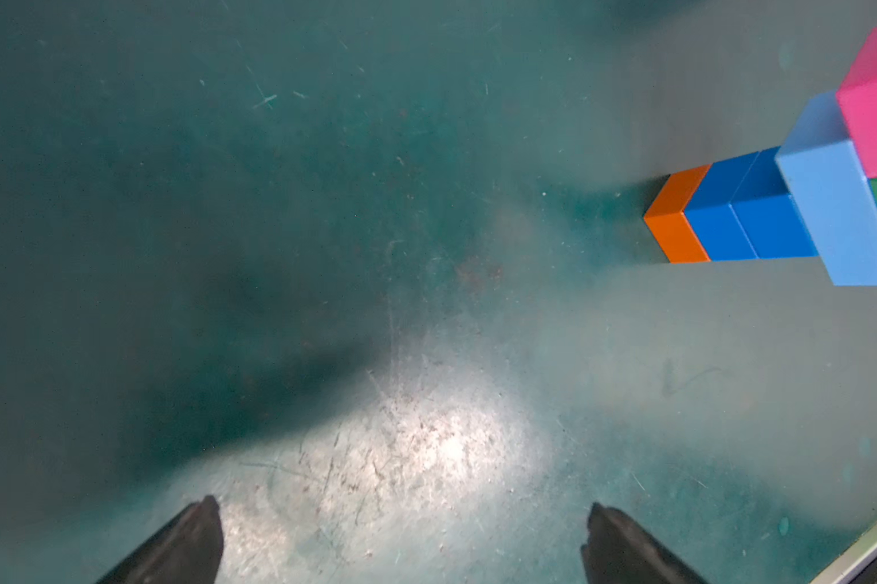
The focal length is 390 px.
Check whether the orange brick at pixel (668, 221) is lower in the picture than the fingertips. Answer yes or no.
No

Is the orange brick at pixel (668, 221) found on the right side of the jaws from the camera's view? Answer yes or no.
Yes

